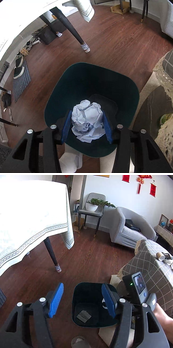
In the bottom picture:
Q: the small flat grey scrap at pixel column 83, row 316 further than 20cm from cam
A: yes
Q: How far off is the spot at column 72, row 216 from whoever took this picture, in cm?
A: 239.0cm
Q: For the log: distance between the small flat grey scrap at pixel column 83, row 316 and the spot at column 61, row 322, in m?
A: 0.172m
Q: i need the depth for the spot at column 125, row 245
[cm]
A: 117.3cm
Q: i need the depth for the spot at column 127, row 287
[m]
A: 0.177m
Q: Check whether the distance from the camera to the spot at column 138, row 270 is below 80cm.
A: yes
